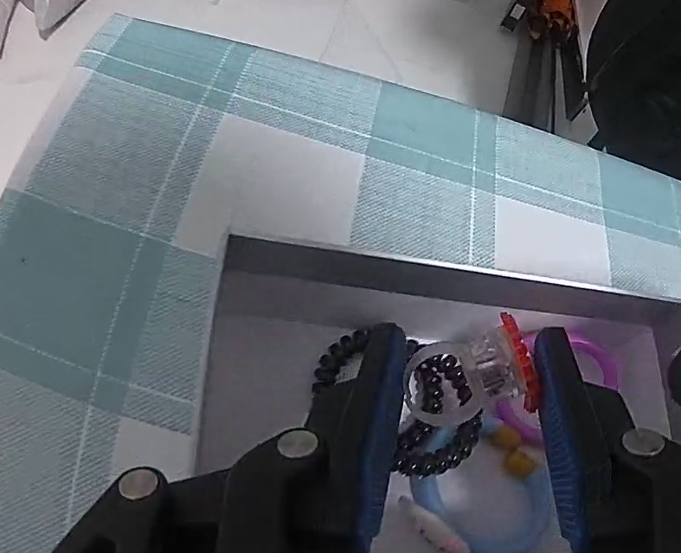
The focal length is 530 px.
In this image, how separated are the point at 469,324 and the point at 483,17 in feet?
3.274

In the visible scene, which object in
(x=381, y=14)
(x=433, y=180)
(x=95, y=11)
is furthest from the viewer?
(x=381, y=14)

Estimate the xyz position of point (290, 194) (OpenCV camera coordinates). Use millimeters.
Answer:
(-23, -36, 235)

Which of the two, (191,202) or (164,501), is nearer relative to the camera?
(164,501)

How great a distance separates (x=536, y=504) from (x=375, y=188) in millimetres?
157

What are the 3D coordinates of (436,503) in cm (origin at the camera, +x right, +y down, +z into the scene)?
(3.1, 8.5, 18.3)

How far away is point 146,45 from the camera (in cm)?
24.7

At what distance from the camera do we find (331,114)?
0.850 feet

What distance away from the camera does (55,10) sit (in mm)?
698

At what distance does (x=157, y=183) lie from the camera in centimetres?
22.0

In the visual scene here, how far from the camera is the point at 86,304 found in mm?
191

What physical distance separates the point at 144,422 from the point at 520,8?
3.334 feet

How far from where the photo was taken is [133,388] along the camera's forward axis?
0.184 meters

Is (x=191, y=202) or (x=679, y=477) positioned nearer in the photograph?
(x=679, y=477)

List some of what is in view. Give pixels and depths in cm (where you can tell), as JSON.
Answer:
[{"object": "purple ring bracelet", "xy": [607, 366]}, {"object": "grey open box", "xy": [260, 308], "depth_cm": 19.7}, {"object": "black bead bracelet", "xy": [338, 359]}, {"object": "light blue bracelet", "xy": [476, 524]}]

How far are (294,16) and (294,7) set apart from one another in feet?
0.080

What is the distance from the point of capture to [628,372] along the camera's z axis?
20.7 cm

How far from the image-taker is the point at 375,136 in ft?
0.851
